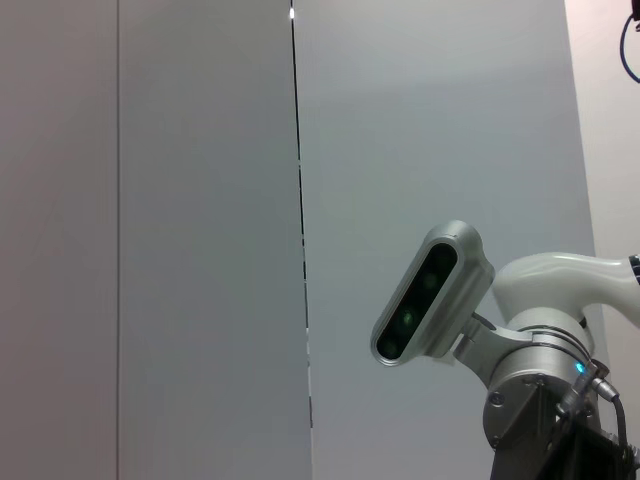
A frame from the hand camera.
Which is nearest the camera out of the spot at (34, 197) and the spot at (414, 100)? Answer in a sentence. Looking at the spot at (34, 197) and the spot at (414, 100), the camera sits closer to the spot at (34, 197).
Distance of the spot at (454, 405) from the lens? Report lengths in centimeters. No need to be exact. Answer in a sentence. From where the picture was taken, the spot at (454, 405) is about 83cm away.
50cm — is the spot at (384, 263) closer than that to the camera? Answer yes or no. no
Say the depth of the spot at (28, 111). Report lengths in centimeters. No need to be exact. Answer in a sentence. In this image, the depth of the spot at (28, 111) is roughly 50cm.
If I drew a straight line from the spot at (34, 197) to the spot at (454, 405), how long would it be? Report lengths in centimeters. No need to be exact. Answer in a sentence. Taking depth into account, the spot at (34, 197) and the spot at (454, 405) are 59cm apart.
